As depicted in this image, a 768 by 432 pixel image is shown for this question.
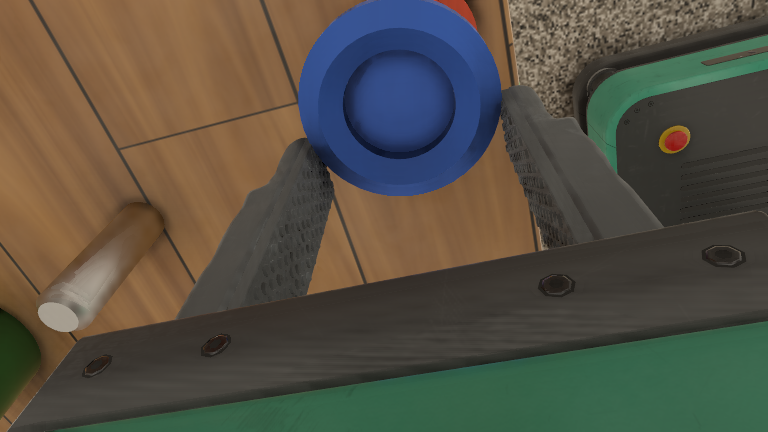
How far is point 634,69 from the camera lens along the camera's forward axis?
0.842 metres

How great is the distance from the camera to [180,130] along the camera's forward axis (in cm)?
30.1

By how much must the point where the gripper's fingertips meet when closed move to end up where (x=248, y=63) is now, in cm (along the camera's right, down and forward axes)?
(-8.6, -5.8, 9.5)

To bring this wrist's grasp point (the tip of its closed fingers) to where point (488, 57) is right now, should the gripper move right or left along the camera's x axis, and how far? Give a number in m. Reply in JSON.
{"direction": "right", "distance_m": 0.023}

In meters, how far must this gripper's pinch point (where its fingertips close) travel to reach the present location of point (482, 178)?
0.135

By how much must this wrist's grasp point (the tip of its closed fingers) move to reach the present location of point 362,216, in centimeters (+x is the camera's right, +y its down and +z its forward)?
(-2.4, 2.7, 14.3)

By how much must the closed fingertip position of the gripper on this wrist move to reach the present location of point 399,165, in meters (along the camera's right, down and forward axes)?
(-0.005, 0.009, -0.006)

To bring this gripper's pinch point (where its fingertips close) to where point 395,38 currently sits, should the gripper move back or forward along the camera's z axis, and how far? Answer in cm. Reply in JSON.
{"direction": "back", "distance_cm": 2.9}

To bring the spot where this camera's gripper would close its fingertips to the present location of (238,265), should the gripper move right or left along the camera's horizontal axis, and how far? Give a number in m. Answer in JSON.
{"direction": "left", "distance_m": 0.044}

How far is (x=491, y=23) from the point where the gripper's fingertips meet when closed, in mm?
118

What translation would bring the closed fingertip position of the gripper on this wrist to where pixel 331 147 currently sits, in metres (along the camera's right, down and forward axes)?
(-0.028, 0.003, -0.012)

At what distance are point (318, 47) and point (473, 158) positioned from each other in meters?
0.064

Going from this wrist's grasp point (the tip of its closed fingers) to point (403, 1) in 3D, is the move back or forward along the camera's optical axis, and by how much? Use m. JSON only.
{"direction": "back", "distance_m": 0.033}

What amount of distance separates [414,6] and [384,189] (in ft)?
0.205

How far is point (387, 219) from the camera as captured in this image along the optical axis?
0.327m

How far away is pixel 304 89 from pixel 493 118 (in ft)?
0.208

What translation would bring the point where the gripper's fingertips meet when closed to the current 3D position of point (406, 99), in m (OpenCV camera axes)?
(-0.002, -0.014, -0.011)

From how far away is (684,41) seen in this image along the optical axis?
2.904 ft

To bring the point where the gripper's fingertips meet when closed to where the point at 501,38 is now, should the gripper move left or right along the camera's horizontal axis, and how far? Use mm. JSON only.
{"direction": "right", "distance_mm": 53}

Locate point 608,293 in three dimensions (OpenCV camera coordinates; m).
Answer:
(0.028, 0.010, 0.064)
